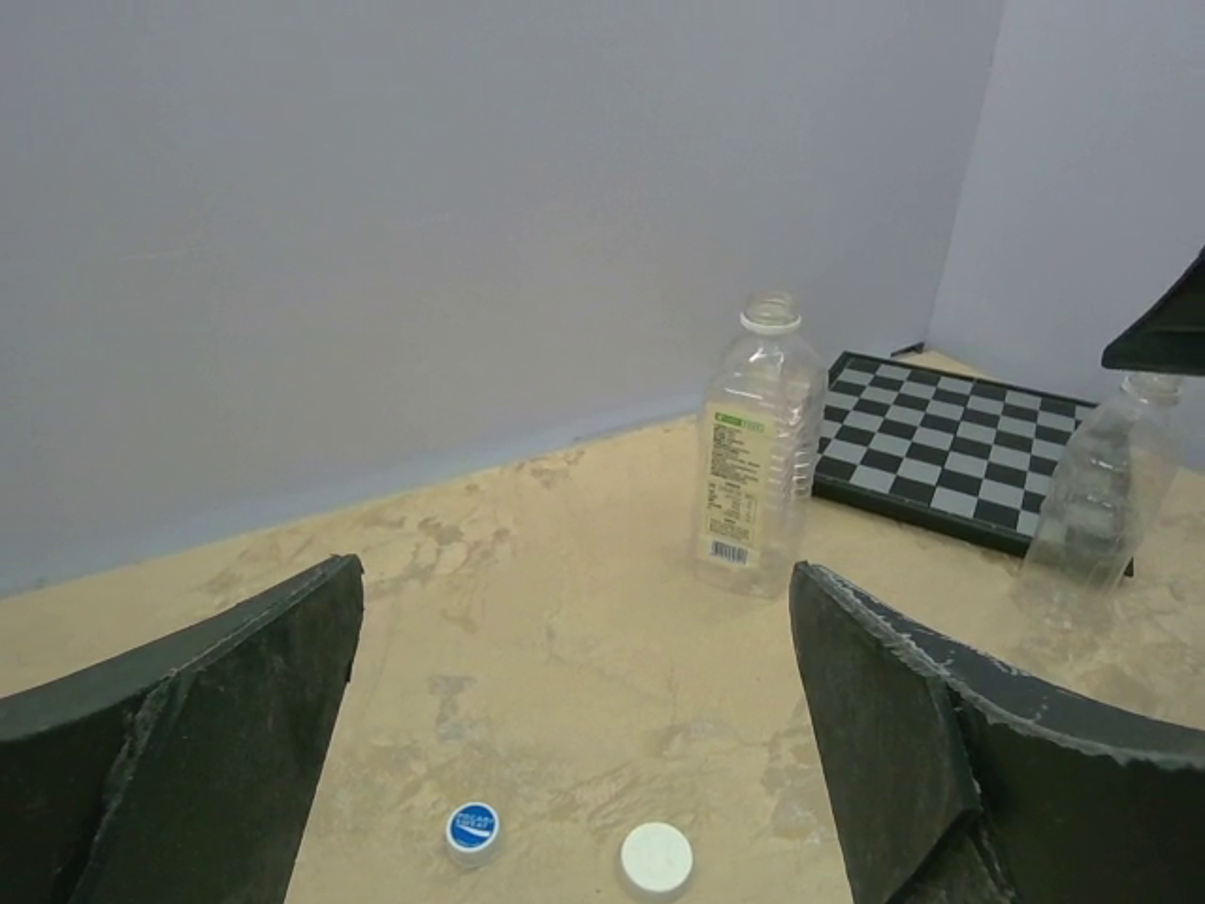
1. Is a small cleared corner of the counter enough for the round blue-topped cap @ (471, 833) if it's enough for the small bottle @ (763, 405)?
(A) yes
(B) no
(A) yes
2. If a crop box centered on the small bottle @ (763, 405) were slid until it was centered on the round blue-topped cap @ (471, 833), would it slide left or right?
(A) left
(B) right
(A) left
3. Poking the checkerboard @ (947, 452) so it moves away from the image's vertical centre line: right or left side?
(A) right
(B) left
(B) left
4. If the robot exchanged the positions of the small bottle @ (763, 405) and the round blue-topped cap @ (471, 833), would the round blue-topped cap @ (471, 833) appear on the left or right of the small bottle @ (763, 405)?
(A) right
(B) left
(A) right
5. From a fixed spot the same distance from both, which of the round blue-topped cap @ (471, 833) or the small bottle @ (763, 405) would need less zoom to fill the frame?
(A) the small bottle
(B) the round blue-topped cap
(A) the small bottle
